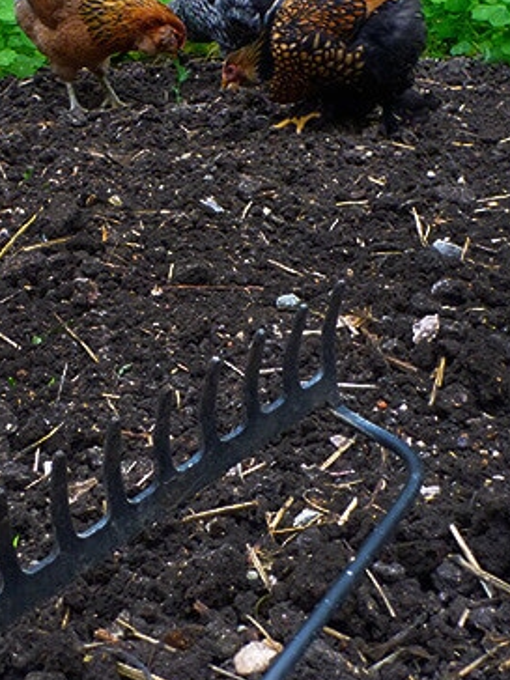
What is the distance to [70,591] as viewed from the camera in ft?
4.15

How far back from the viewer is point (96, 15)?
3.08 m

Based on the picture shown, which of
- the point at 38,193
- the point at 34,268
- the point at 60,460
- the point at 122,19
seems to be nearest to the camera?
the point at 60,460

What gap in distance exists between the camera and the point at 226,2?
3.46 metres

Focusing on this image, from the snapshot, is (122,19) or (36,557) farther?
(122,19)

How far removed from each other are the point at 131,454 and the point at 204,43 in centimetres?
271

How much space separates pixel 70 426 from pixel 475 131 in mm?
1679

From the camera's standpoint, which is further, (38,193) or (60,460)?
(38,193)

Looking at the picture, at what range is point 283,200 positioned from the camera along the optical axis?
2.37m

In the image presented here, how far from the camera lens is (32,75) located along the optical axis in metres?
3.57

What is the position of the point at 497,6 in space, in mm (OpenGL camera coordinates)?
(825, 1132, -3426)

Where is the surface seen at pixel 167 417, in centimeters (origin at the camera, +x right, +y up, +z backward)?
(-10, -9, -116)

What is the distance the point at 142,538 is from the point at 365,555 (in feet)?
1.10

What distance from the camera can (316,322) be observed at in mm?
1863

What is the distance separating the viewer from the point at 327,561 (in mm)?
1279

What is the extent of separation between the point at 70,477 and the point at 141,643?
0.37 meters

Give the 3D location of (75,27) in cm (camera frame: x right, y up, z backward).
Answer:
(-54, 94, -305)

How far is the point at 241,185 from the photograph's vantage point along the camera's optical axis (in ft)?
8.00

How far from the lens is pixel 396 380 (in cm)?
167

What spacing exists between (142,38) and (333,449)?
211cm

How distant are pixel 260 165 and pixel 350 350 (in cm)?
98

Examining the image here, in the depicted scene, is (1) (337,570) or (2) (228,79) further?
(2) (228,79)

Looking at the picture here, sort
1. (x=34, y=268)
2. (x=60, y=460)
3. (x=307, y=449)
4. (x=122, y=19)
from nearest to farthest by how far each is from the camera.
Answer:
1. (x=60, y=460)
2. (x=307, y=449)
3. (x=34, y=268)
4. (x=122, y=19)
